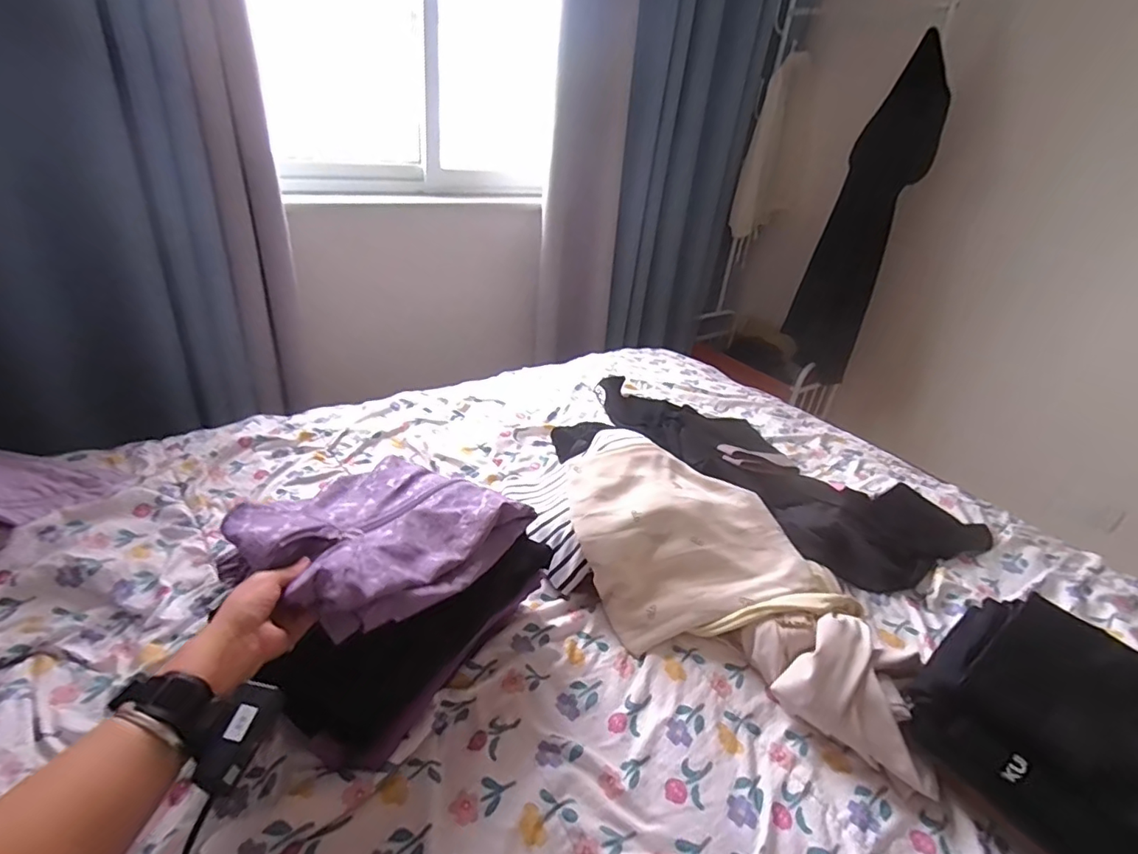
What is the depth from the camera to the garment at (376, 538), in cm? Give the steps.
Opposite edges: (224, 582), (500, 494)
Real size across the line of sight ~ 34.7 cm
Size in pixels = sqrt((500 - 224)**2 + (582 - 494)**2) = 290 px
Focal length ~ 540 px
Distance from the camera = focal length * real size / size in pixels = 540 * 34.7 / 290 = 64.6 cm
